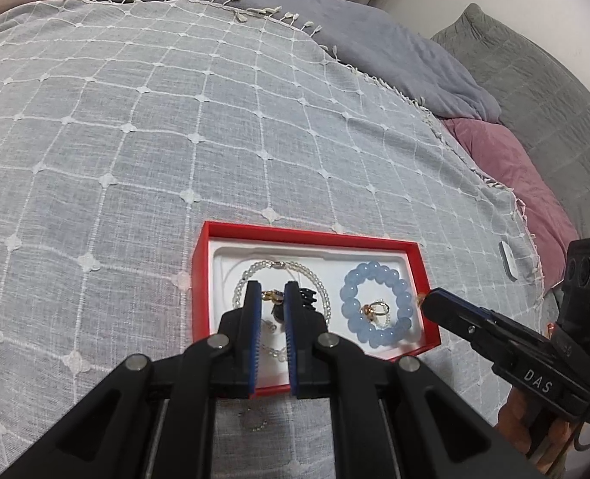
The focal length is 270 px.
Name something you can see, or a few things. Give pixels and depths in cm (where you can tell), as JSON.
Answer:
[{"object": "clear bead necklace", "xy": [324, 293]}, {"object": "blue bead bracelet", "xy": [373, 273]}, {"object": "red box", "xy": [202, 262], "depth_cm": 13.3}, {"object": "small bead chain", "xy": [253, 419]}]

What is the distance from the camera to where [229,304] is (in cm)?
14.4

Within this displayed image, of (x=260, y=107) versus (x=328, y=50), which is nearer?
(x=260, y=107)

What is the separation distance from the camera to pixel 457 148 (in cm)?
62.9

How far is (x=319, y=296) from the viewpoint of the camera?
0.174m

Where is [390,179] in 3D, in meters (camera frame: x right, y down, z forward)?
(0.138, -0.084, 0.357)

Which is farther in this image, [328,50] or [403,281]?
[328,50]

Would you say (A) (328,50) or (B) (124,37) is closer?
(B) (124,37)

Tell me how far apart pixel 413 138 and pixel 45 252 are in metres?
0.521

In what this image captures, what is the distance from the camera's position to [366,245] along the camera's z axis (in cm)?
19.7

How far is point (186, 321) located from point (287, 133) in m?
0.236

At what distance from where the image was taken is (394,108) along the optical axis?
0.516 metres

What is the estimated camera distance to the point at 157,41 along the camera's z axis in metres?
0.288

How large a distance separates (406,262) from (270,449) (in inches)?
7.35

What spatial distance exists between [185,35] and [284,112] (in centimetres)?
25.2

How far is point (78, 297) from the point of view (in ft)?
0.417

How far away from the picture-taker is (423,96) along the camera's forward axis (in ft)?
2.215

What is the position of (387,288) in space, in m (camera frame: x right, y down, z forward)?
(0.074, 0.039, 0.201)
